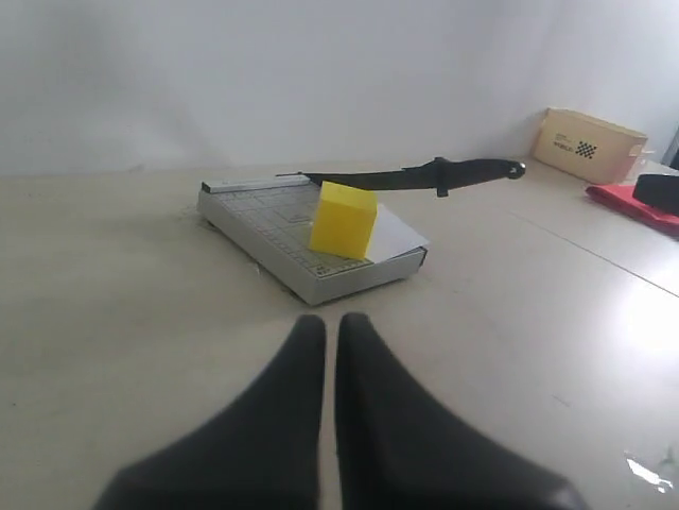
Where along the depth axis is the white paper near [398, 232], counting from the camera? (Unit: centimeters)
63.9 centimeters
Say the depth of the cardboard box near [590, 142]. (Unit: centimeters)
132.2 centimeters
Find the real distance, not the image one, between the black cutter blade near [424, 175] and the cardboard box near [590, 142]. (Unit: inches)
35.7 inches
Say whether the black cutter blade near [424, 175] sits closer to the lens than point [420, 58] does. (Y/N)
Y
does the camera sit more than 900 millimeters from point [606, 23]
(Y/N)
Y
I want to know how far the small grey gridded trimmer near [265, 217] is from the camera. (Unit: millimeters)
597 millimeters
